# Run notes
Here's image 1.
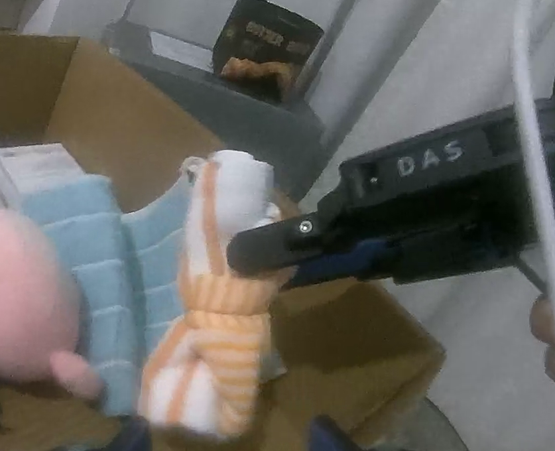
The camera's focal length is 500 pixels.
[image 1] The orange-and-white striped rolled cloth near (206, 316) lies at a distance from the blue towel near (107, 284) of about 7.6 cm.
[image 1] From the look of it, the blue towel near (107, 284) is 25.1 cm from the camera.
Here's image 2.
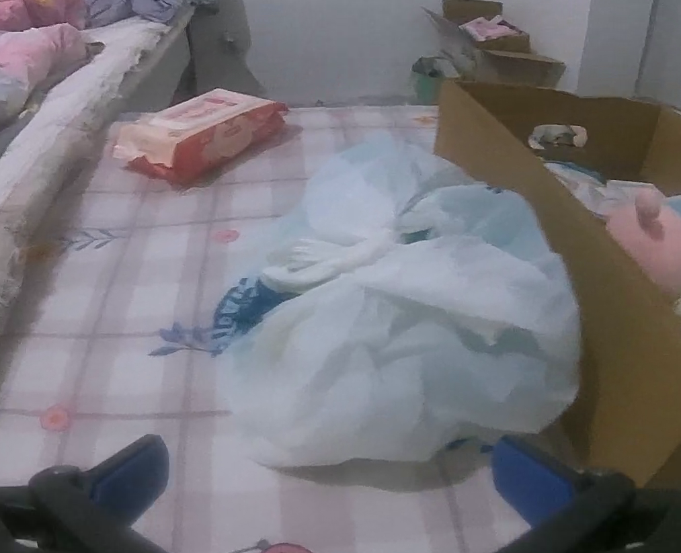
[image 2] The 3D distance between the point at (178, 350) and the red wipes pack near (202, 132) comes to 26.8 cm.
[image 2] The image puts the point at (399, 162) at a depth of 30.7 cm.
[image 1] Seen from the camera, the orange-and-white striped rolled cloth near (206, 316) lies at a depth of 20.5 cm.
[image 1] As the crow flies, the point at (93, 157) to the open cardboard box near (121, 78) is 6.9 cm.
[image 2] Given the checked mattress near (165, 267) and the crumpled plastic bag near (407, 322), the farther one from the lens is the checked mattress.
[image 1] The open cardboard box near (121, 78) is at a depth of 34.6 cm.
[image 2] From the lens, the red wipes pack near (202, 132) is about 49.7 cm away.
